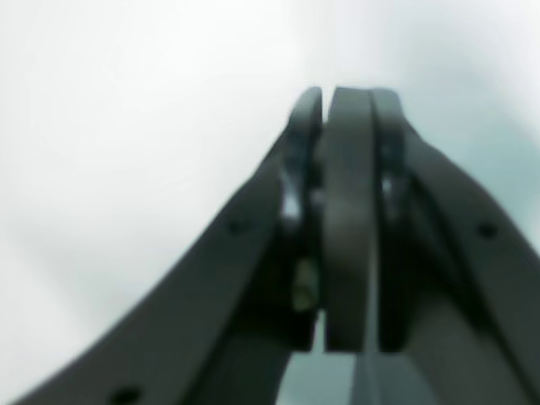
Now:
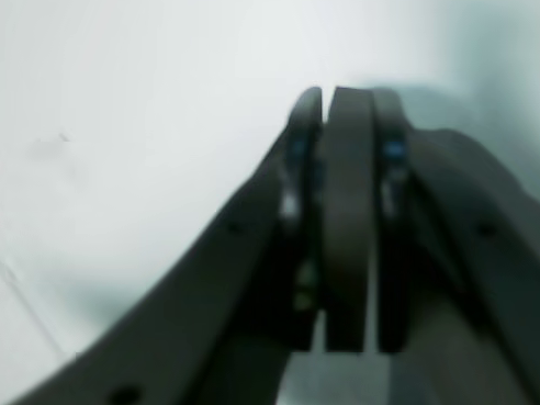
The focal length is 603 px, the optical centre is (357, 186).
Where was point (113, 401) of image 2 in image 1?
on the gripper
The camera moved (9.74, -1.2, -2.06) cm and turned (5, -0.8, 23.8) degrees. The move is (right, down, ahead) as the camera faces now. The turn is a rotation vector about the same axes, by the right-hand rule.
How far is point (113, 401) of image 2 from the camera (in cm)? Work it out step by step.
Match in image 1: it moves with the camera, so can't triangulate
Estimated depth ≈ 5.8 cm
